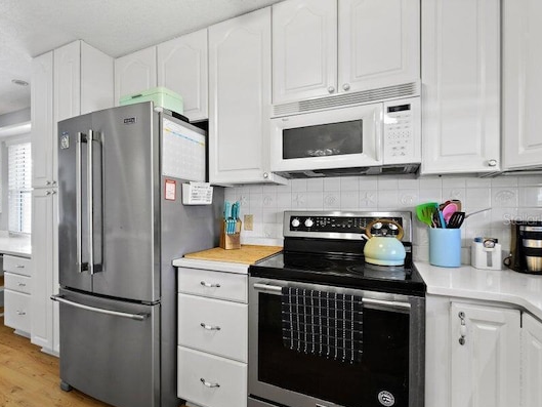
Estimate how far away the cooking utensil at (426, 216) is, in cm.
166.7
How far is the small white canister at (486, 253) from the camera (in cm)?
148.7
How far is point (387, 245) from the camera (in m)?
1.545
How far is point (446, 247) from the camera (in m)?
1.529
